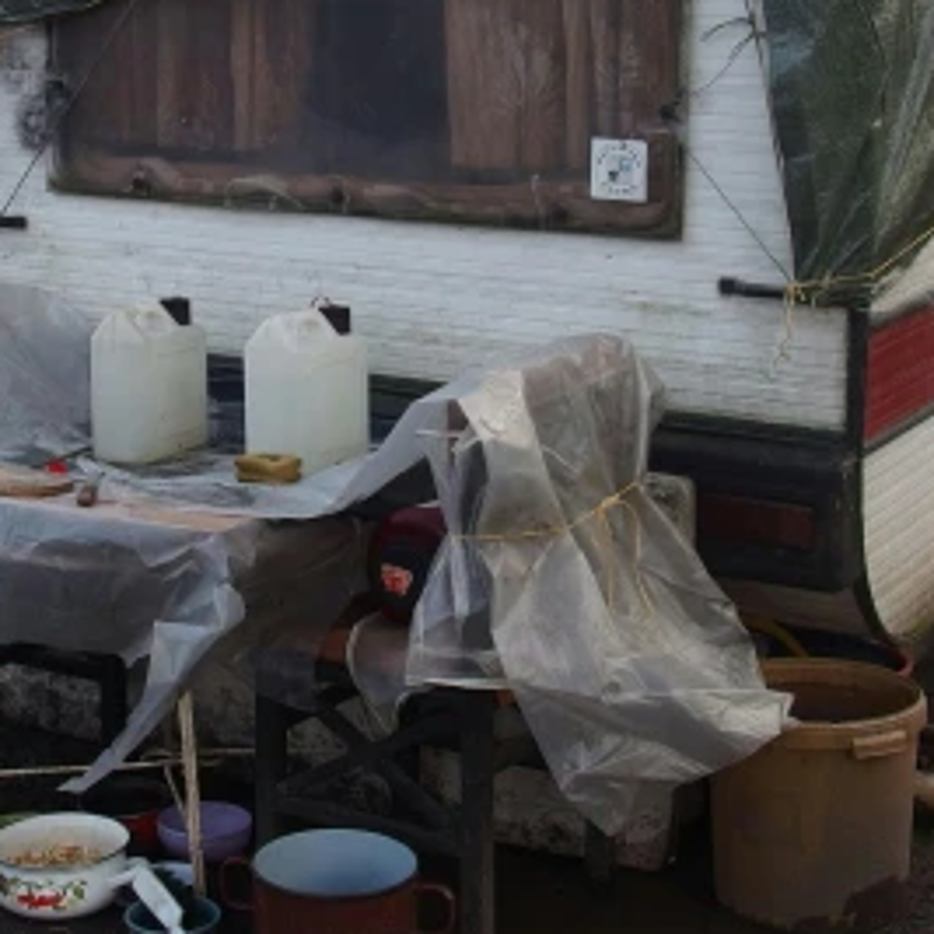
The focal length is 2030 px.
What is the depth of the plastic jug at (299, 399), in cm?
450.8
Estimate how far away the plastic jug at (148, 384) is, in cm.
468.8
